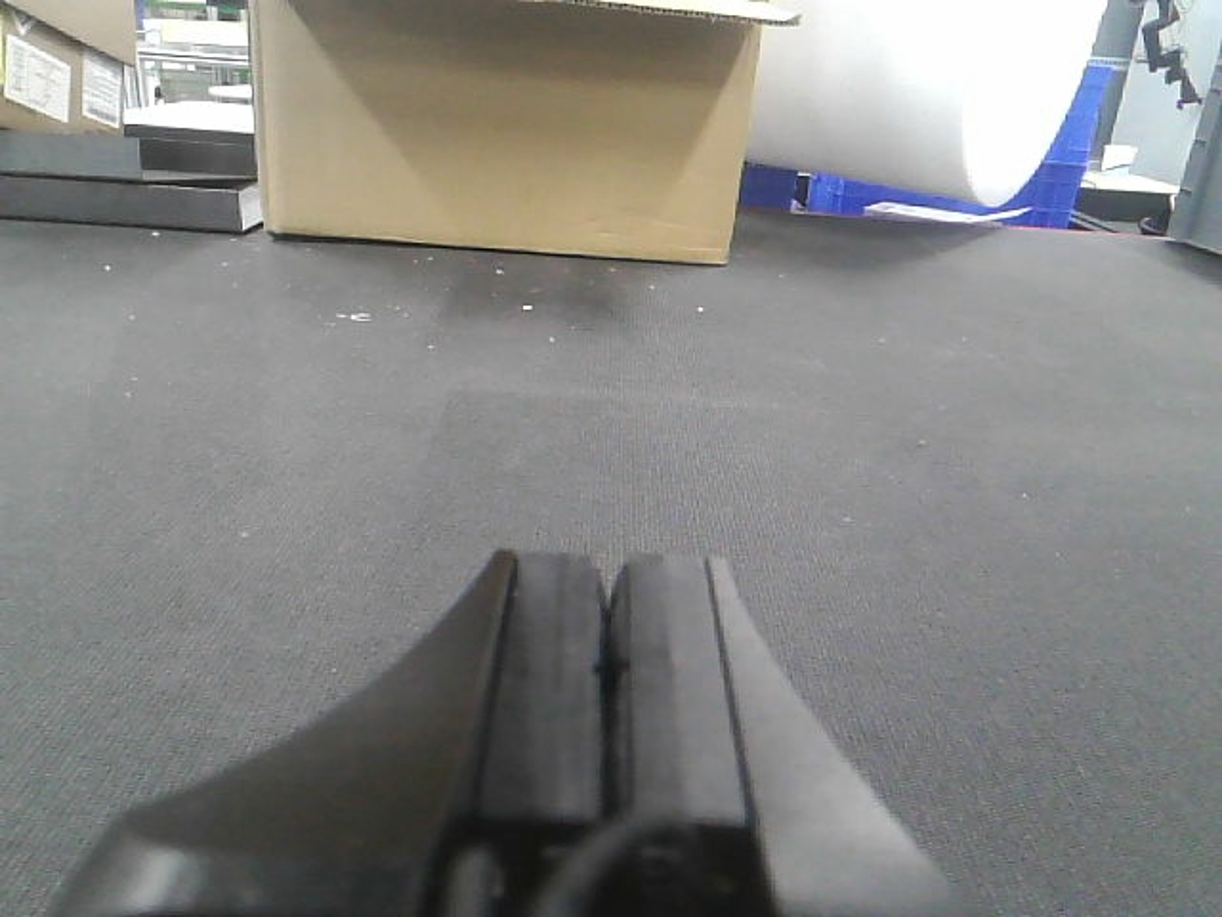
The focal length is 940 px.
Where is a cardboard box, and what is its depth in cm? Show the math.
Location: (537, 125)
Edge pixels: (258, 131), (747, 131)
Size in pixels = 747 − 258 = 489 px
Actual size ≈ 43.7 cm
Depth = focal length × actual size / size in pixels = 940 × 43.7 / 489 = 84.0 cm
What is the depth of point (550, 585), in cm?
10.7
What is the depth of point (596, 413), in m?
0.547
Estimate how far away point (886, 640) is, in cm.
35.9
